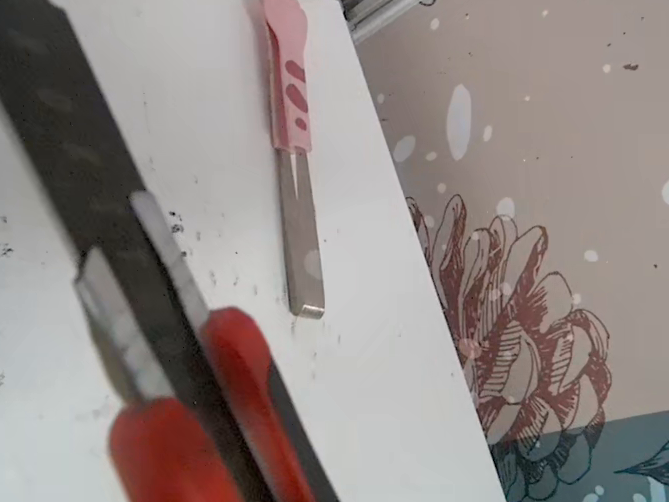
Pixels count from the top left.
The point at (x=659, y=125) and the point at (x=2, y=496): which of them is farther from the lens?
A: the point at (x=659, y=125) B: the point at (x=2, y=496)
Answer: A
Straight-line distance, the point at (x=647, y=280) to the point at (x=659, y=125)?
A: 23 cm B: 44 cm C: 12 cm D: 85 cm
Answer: C
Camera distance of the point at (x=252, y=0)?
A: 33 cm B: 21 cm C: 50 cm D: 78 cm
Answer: C
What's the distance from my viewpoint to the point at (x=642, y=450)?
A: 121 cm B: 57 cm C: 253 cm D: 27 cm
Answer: B
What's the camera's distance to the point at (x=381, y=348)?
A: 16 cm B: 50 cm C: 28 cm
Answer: B
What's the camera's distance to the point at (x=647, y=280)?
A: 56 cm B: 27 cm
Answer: A
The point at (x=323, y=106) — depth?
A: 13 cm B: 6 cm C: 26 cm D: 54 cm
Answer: D
